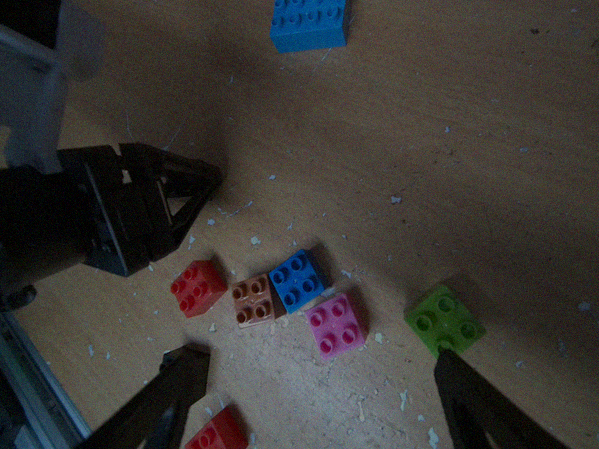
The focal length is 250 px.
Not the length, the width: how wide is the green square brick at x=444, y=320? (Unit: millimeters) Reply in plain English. It's about 31 millimeters across.
